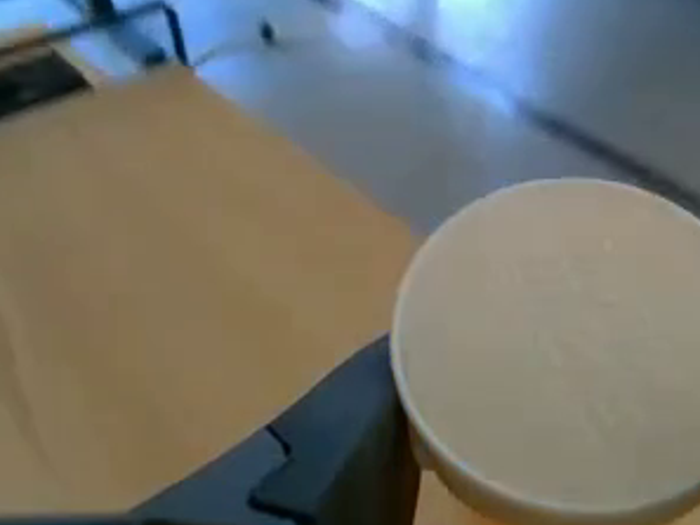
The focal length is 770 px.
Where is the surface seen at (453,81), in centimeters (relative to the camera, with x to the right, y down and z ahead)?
(29.4, -51.2, 212.0)

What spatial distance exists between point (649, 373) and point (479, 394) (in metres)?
0.018

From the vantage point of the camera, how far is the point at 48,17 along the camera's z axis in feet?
8.176

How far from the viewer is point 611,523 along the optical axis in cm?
7.2

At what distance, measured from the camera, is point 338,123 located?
78.44 inches

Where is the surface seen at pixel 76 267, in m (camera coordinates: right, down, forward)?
(-0.098, 0.001, 0.305)

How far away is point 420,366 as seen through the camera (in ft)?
0.269

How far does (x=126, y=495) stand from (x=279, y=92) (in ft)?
6.406

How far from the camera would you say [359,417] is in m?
0.079

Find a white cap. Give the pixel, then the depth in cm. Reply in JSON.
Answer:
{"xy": [580, 344], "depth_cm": 8.0}

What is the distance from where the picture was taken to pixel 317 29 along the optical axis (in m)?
2.346

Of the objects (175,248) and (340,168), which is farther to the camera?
(340,168)

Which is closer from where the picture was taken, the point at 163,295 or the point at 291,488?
the point at 291,488

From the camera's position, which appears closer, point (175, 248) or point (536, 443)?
point (536, 443)

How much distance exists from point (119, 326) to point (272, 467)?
22.4 centimetres

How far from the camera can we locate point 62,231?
0.320 m

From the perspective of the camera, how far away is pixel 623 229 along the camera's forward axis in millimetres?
88

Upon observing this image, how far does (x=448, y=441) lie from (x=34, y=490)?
0.639ft
